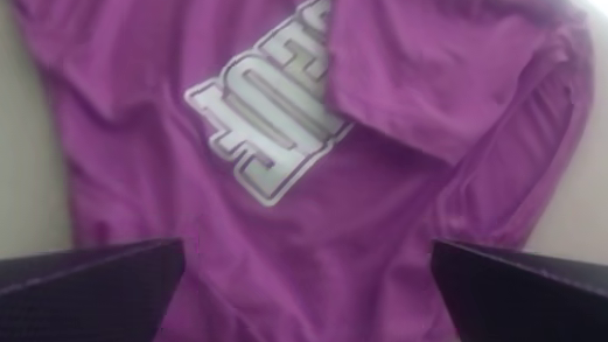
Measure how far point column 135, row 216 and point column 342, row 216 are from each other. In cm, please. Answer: About 11.8 centimetres
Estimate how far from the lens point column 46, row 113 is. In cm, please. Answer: About 24.4 centimetres
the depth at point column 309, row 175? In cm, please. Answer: About 24.2 centimetres
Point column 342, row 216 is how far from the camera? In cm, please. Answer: About 23.4 centimetres
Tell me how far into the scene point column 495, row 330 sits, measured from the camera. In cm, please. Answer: About 7.4 centimetres
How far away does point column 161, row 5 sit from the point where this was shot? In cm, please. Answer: About 28.1 centimetres
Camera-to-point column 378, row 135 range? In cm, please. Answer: About 24.8 centimetres
